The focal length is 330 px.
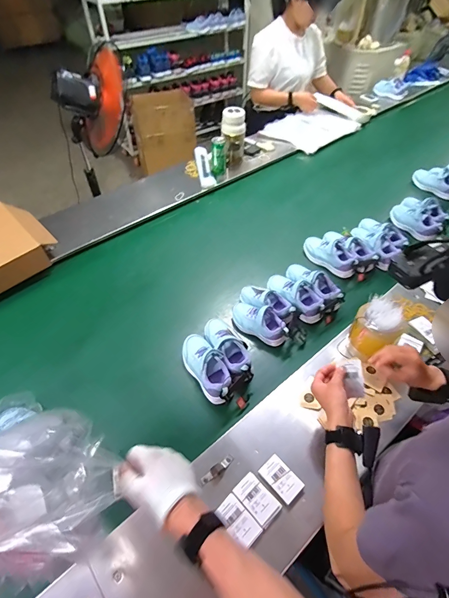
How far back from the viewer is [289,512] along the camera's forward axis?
62.0 centimetres

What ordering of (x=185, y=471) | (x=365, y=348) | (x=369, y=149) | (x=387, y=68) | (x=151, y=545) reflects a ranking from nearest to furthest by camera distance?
(x=185, y=471) < (x=151, y=545) < (x=365, y=348) < (x=369, y=149) < (x=387, y=68)

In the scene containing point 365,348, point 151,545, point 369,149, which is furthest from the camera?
point 369,149

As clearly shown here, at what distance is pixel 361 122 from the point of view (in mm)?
1627

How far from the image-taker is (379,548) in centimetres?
37.3

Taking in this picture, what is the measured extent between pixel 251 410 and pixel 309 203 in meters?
0.903

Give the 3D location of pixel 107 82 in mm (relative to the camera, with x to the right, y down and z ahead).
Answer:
(-578, -1066, 1621)

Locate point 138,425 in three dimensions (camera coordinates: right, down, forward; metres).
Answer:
(-0.208, 0.304, 0.791)

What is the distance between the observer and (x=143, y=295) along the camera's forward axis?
1.043m

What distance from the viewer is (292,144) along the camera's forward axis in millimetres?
1528

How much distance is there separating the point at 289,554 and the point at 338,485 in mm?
174

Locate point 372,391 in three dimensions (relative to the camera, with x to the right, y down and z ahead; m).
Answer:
(0.342, 0.214, 0.763)

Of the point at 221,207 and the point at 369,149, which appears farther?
the point at 369,149

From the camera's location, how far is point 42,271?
1.045m

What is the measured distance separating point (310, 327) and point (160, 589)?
65.2 centimetres

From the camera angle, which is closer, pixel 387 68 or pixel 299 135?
pixel 299 135

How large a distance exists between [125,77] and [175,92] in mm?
324

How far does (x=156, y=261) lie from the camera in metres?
1.121

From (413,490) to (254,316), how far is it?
565 mm

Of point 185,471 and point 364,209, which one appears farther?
point 364,209

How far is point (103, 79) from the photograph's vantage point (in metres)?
1.589

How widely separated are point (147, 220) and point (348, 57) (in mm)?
1622

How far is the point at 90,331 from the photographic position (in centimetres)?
93.3
